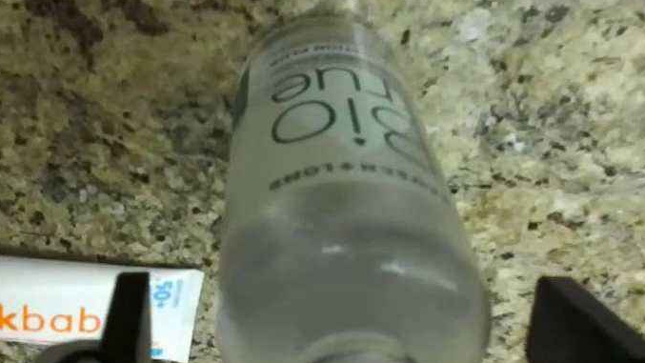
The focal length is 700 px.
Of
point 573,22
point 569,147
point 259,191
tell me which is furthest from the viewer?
point 569,147

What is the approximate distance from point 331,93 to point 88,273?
0.147 metres

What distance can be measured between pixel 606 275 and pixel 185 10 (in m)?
0.199

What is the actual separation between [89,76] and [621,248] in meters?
0.216

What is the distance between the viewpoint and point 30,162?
26.0cm

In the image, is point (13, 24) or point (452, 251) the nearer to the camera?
point (452, 251)

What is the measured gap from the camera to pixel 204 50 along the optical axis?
9.49 inches

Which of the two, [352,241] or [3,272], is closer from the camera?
[352,241]

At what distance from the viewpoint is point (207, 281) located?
0.296 meters

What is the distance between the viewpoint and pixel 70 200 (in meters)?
0.270

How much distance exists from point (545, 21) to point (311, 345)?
15.5 centimetres

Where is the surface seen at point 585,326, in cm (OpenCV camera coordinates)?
(5.1, 2.9, 14.5)

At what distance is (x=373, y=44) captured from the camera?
0.227 m

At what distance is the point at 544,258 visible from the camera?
0.298 metres

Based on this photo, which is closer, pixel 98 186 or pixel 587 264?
pixel 98 186

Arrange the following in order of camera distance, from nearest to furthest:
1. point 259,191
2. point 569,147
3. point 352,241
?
point 352,241
point 259,191
point 569,147

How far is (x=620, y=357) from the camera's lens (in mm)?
135

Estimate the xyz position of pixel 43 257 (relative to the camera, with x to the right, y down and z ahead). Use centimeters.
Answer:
(-11.9, 3.2, 28.4)

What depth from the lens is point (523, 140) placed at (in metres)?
0.268

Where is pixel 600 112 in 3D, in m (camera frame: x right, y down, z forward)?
(0.095, -0.023, 0.264)

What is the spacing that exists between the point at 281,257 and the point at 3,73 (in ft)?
0.509

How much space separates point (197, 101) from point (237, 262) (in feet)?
0.381

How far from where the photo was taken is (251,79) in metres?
0.218
